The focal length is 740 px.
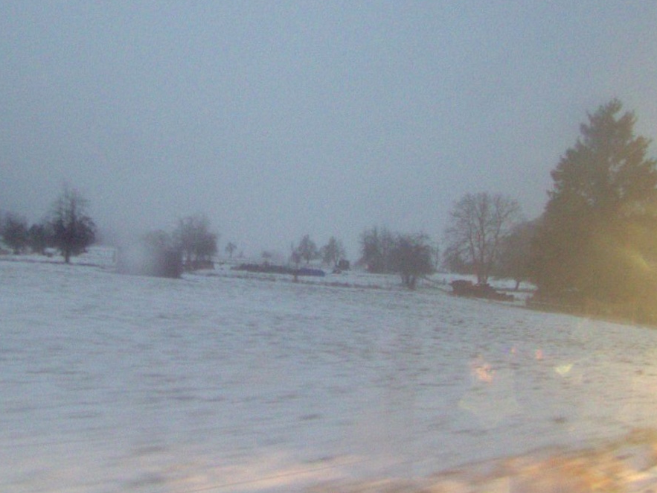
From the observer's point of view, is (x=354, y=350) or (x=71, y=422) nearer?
(x=71, y=422)

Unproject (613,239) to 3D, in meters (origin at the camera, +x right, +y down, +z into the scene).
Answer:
(22.95, -0.26, 68.51)

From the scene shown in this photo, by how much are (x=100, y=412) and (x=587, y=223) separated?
214 ft

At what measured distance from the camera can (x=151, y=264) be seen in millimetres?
68192

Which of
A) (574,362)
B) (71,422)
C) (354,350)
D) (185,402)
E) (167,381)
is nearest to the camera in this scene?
(71,422)

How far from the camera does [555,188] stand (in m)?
71.9

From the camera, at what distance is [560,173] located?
7386 centimetres

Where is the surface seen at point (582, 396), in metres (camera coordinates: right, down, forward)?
(4.66, 2.79, 15.23)

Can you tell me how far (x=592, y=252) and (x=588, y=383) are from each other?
54309 mm

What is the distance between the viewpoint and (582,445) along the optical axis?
9554mm

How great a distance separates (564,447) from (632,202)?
63.6m

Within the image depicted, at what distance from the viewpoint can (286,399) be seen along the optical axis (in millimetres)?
10776

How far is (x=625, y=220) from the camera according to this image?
230ft

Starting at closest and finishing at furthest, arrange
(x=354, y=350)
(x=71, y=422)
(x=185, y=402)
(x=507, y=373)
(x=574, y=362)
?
(x=71, y=422) < (x=185, y=402) < (x=507, y=373) < (x=354, y=350) < (x=574, y=362)

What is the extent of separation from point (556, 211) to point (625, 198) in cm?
535

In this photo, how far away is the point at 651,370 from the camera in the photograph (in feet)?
74.1

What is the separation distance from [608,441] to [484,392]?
423 centimetres

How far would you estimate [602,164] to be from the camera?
7103 cm

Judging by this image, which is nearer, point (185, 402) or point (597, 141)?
point (185, 402)

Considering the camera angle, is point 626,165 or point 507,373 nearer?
point 507,373

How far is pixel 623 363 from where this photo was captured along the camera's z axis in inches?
965

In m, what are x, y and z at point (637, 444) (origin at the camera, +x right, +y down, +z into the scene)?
(3.66, 2.36, 9.87)

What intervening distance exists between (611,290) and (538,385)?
6246cm
